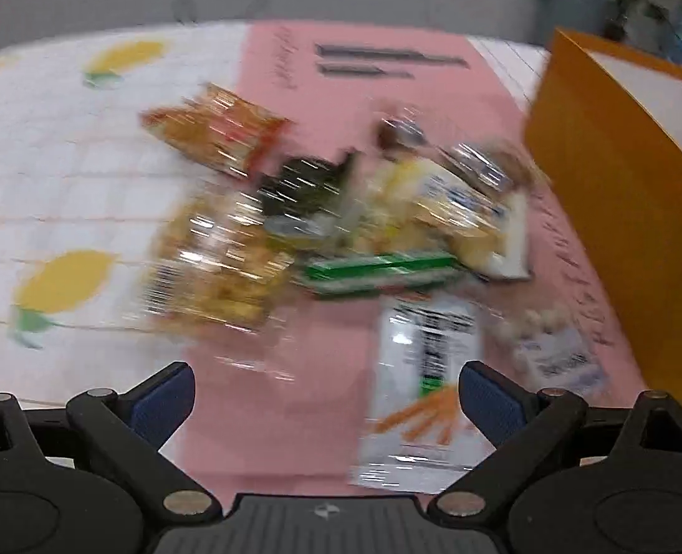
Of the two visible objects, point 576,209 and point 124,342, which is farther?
point 576,209

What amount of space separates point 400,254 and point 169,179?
0.172m

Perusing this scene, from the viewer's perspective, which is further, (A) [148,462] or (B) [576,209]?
(B) [576,209]

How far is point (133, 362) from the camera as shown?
219 millimetres

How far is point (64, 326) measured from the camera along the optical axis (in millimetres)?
226

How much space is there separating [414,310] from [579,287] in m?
0.124

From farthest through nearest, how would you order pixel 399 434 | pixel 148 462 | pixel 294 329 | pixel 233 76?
pixel 233 76
pixel 294 329
pixel 399 434
pixel 148 462

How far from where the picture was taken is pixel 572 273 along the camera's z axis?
29.1 centimetres

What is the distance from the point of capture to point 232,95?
31.0 cm

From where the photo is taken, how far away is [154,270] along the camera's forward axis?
22.6cm

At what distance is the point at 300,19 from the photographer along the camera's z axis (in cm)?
135.8

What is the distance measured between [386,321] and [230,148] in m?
0.154

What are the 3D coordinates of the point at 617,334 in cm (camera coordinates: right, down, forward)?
(17.8, 3.9, 26.1)

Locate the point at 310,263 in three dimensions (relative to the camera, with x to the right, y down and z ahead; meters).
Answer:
(-0.016, -0.007, 0.243)

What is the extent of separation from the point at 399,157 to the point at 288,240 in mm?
130

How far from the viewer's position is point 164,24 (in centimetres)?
128.0

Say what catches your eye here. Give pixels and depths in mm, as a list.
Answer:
- table (13, 191): 287 mm

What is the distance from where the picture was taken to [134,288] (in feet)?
0.815
